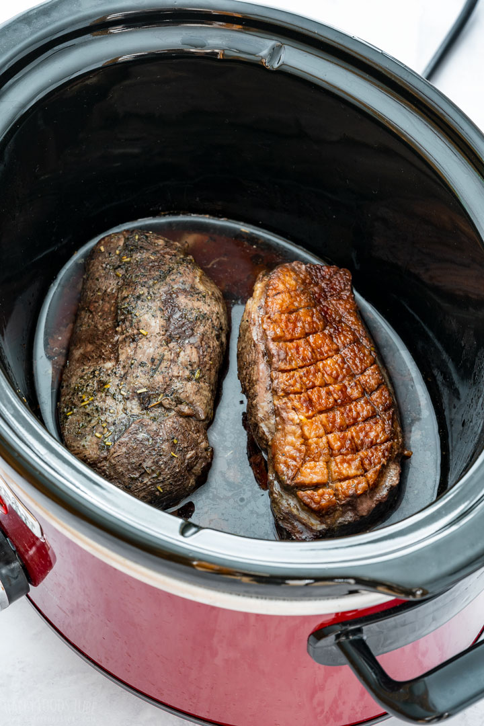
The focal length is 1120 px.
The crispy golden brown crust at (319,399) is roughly 8 cm across.
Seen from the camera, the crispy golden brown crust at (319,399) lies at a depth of 61 cm.
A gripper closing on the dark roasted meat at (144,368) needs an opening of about 8 cm.
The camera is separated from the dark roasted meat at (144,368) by 62 cm.
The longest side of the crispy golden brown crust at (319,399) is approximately 15 cm.
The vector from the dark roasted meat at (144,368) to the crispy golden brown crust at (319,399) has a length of 10 cm.
